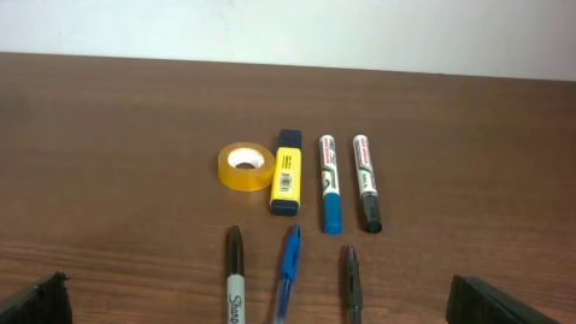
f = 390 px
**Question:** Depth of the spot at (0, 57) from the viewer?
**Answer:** Approximately 57.9 cm.

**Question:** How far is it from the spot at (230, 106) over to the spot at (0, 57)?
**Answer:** That's roughly 39.8 cm.

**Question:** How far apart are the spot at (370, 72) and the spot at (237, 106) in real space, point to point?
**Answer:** That's roughly 23.2 cm.

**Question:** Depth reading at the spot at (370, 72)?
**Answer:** It's 61.2 cm away.

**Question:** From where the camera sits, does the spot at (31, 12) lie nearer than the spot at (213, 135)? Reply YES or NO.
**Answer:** NO

